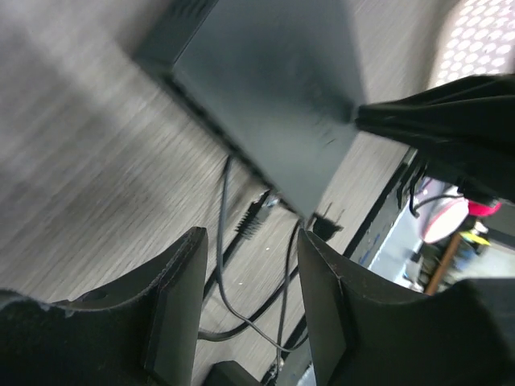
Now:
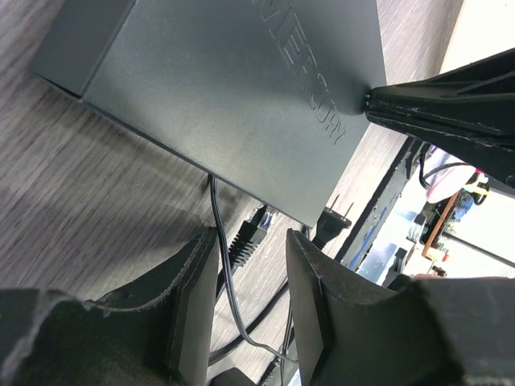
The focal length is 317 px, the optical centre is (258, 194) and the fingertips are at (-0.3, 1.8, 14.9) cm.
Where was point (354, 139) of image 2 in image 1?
[343, 144]
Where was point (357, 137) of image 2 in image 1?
[346, 146]
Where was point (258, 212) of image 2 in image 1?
[264, 195]
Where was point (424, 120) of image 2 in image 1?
[399, 126]
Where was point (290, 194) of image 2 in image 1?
[290, 179]
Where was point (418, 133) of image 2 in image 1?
[395, 136]
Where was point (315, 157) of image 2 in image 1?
[311, 152]
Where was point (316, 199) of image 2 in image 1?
[311, 189]
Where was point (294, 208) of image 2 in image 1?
[293, 194]
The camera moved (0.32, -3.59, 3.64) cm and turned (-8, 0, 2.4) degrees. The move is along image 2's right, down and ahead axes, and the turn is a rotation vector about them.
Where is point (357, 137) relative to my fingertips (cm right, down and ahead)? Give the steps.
Match in image 1: (346, 146)
Lens distortion: small
Without the rotation = (346, 146) rotated by (8, 0, -2.4) degrees = (346, 96)
Disparity in y = 96 - 137 = -41 px
Pixels from centre = 96 - 194 = -98 px
Depth = (focal length · move down - pixels from centre · move ahead) / disparity = (317 · (-3.59) - (-98) · 3.64) / (-41) = (-1138.03 - (-356.72)) / (-41) = -781.31 / (-41) = 19.1 cm
Right of the camera = (x - centre x) · depth / focal length = (357 - 258) · 19.1 / 317 = 6.0 cm
Down from the camera = (y - centre y) · depth / focal length = (137 - 194) · 19.1 / 317 = -3.4 cm
From the fingertips = (right, down, depth) - fingertips = (6.0, -3.4, 19.1) - (-0.3, 1.8, 14.9) = (6.3, -5.2, 4.2) cm
Would the fingertips close on that exact spot? no
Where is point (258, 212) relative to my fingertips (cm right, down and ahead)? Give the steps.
Match in image 1: (264, 195)
Lens distortion: small
Without the rotation = (264, 195) rotated by (8, 0, -2.4) degrees = (263, 150)
Disparity in y = 150 - 212 = -62 px
Pixels from centre = 150 - 194 = -44 px
Depth = (focal length · move down - pixels from centre · move ahead) / disparity = (317 · (-3.59) - (-44) · 3.64) / (-62) = (-1138.03 - (-160.16)) / (-62) = -977.87 / (-62) = 15.8 cm
Right of the camera = (x - centre x) · depth / focal length = (258 - 258) · 15.8 / 317 = 0.0 cm
Down from the camera = (y - centre y) · depth / focal length = (212 - 194) · 15.8 / 317 = 0.9 cm
From the fingertips = (right, down, depth) - fingertips = (0.0, 0.9, 15.8) - (-0.3, 1.8, 14.9) = (0.3, -0.9, 0.9) cm
Would the fingertips close on that exact spot? maybe
